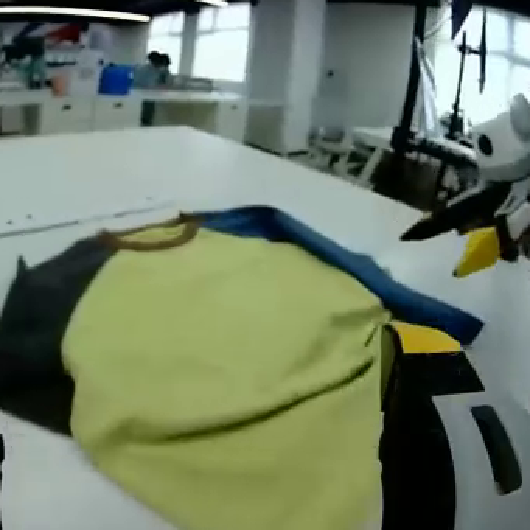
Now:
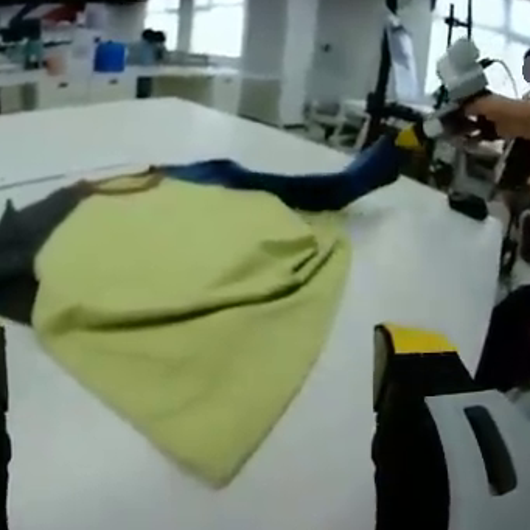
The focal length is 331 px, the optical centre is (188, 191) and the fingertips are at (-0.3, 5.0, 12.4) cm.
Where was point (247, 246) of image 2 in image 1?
[312, 319]
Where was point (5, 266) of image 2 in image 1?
[27, 354]
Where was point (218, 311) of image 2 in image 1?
[295, 405]
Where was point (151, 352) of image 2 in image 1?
[225, 462]
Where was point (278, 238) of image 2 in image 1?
[347, 309]
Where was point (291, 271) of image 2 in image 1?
[363, 346]
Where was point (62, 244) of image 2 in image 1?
[94, 321]
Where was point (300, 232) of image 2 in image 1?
[369, 300]
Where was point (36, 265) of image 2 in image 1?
[65, 350]
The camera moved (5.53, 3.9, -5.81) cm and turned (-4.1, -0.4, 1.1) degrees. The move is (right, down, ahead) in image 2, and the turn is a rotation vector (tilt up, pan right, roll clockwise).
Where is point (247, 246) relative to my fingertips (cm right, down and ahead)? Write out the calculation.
Match in image 1: (312, 319)
Lens distortion: too large to triangulate
Estimated depth ≈ 34.4 cm
Right of the camera ≈ 6.3 cm
Down from the camera ≈ 5.9 cm
Offset = (right, down, depth) − fingertips = (6.3, 5.9, 34.4) − (-0.3, 5.0, 12.4) = (6.6, 0.9, 22.0) cm
Is that point where the fingertips would close? no
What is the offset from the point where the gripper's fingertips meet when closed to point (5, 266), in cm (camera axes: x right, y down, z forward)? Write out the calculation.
Match in image 1: (27, 354)
Lens distortion: too large to triangulate
Estimated depth ≈ 27.6 cm
Right of the camera ≈ -17.6 cm
Down from the camera ≈ 7.2 cm
Offset = (right, down, depth) − fingertips = (-17.6, 7.2, 27.6) − (-0.3, 5.0, 12.4) = (-17.3, 2.2, 15.2) cm
Is that point where the fingertips would close? no
